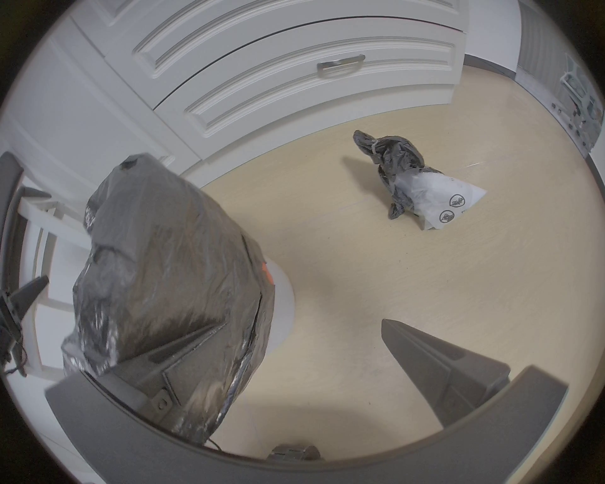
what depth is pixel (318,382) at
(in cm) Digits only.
20.7

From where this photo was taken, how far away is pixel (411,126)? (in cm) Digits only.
32.2

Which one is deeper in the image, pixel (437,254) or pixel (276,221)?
pixel (276,221)

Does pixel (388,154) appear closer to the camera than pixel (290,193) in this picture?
Yes

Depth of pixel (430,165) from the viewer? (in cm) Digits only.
27.3

